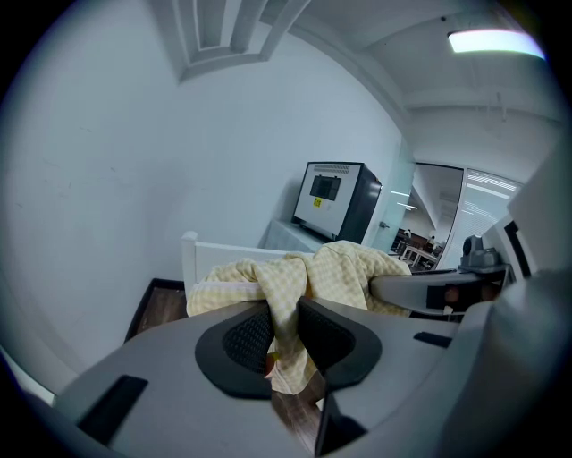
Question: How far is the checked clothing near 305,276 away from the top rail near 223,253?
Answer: 19.3 cm

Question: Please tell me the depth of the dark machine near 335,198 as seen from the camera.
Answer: 72.1 cm

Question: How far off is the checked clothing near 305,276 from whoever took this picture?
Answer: 10.7 cm

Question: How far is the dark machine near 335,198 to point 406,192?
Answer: 222.5 cm

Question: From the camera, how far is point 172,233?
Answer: 82.8 cm

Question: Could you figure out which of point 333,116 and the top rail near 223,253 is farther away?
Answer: point 333,116

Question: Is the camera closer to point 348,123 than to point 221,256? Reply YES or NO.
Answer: NO

